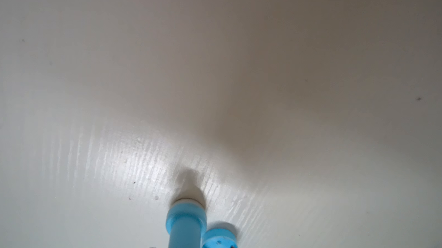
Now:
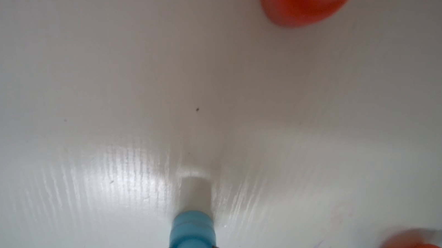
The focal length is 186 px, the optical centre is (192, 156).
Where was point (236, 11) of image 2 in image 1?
out of view
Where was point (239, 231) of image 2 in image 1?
[373, 216]
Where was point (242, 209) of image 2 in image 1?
[388, 195]
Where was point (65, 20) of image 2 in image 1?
out of view
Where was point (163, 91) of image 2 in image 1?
[398, 70]
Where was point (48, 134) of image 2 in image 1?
[285, 82]
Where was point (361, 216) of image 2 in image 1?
out of view
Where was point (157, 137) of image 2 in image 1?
[366, 110]
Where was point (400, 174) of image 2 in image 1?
out of view
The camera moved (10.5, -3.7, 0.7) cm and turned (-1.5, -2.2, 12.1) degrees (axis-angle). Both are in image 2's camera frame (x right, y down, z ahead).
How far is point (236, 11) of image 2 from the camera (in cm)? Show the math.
Match in image 1: out of view, so can't triangulate
Depth ≈ 6.9 cm
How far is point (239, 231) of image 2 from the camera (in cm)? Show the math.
Match in image 1: (373, 216)
Lens distortion: small, but non-square pixels can throw off triangulation
Depth ≈ 11.8 cm
